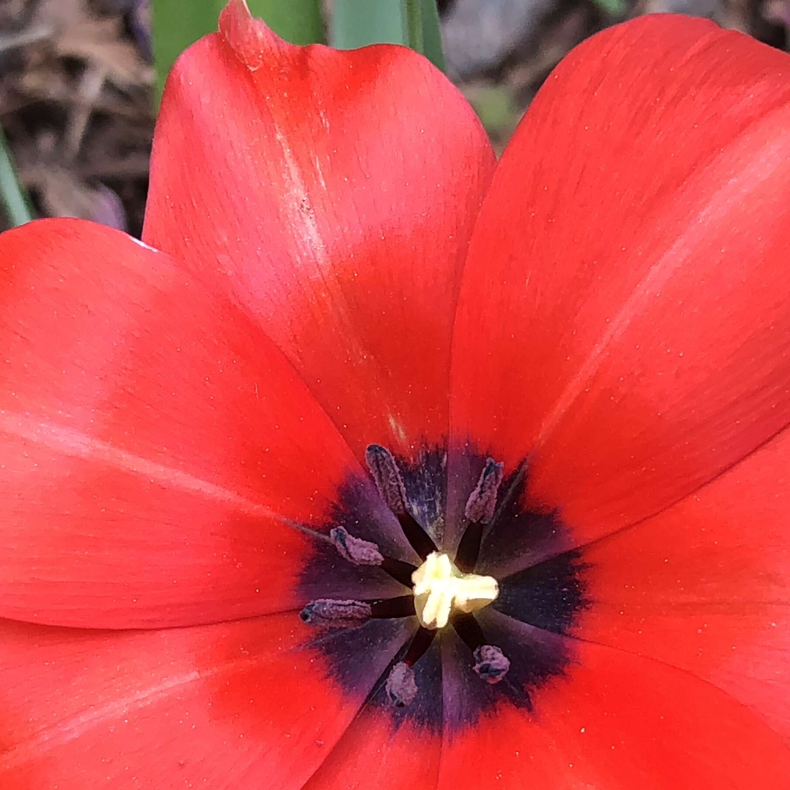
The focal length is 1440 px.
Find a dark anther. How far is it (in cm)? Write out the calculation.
Pixel: (396, 497)
Edges: (372, 444), (428, 557)
Span in the image = sqrt((428 - 372)^2 + (557 - 444)^2) = 126 px
Real span: about 1.2 cm
Depth = focal length * real span / span in the image = 1440 * 1.2 / 126 = 13.7 cm
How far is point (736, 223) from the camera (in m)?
0.123
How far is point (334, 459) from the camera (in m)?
0.136
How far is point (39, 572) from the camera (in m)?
0.124
